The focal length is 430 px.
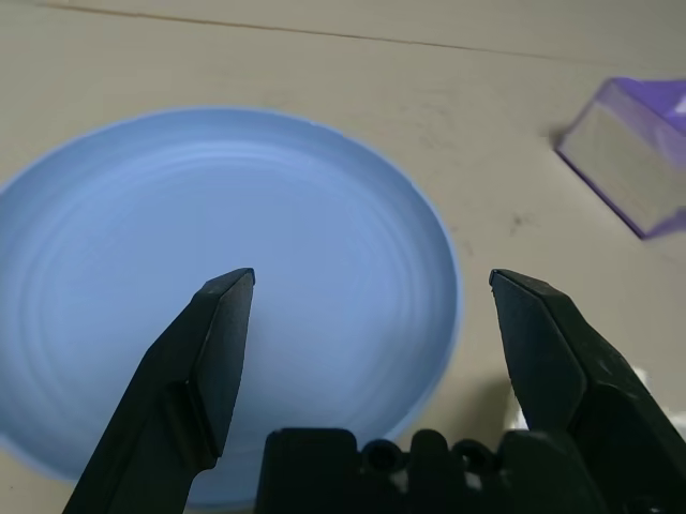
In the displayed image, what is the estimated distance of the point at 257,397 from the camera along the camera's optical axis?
0.16 meters

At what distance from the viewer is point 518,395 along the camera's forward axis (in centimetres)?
10.3

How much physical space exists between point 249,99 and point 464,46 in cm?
24.9

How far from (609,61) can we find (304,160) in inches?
17.16

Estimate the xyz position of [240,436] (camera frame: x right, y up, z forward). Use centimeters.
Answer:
(-3.8, -6.6, 15.6)

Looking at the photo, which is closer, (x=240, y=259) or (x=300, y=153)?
(x=240, y=259)

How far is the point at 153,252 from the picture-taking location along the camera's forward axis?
0.19m

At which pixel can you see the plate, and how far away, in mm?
(214,214), 216 mm

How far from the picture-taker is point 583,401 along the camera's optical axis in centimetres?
7.9

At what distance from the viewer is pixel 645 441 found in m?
0.07

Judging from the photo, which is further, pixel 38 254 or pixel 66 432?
pixel 38 254

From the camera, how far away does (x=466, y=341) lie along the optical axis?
205 millimetres

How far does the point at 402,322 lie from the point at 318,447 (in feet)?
0.43

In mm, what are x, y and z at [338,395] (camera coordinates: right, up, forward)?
(-2, -55, 170)

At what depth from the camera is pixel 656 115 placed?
26.4cm

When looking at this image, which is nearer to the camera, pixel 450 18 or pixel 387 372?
pixel 387 372

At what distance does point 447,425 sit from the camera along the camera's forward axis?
177 mm

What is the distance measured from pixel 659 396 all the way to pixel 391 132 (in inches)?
8.78
